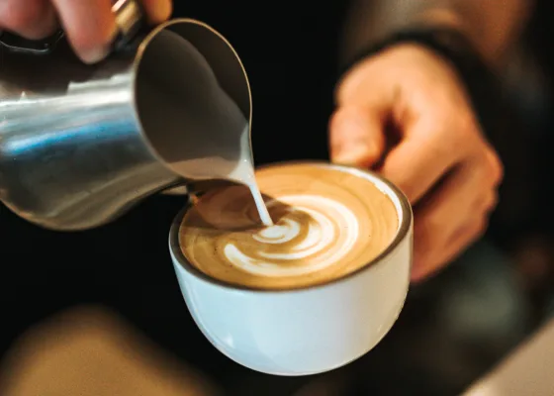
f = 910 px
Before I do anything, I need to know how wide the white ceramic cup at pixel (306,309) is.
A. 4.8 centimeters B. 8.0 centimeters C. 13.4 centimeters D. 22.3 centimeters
B.
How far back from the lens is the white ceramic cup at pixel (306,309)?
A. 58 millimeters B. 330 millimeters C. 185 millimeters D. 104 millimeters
B.
